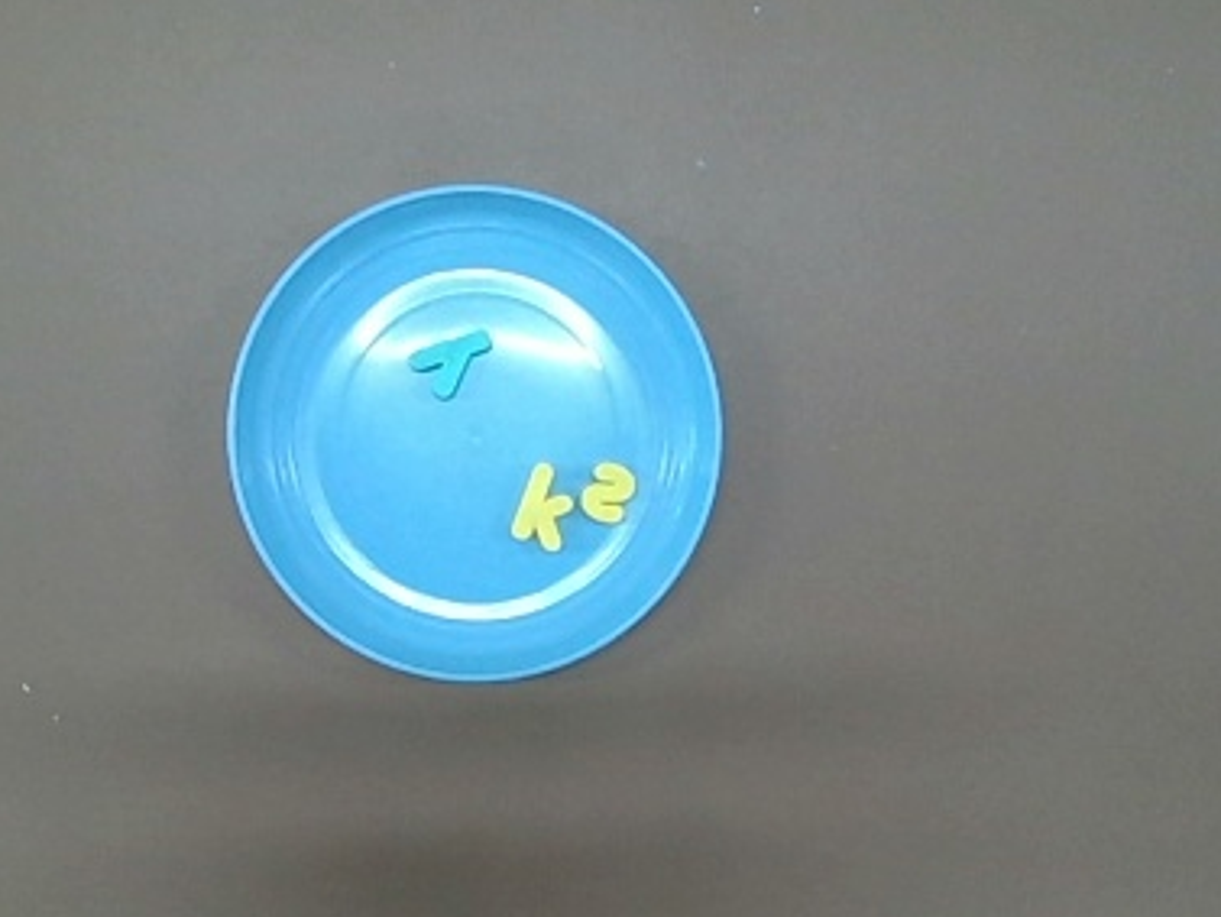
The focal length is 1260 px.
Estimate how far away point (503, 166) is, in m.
0.515
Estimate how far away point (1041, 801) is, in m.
0.544
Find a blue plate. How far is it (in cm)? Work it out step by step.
Position in the image: (477, 426)
Endpoints: (476, 186), (476, 678)
Size in pixels = 678 − 186 = 492 px
Real size ≈ 19.7 cm
Distance = focal length × real size / size in pixels = 1260 × 19.7 / 492 = 50.5 cm
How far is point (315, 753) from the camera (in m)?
0.542
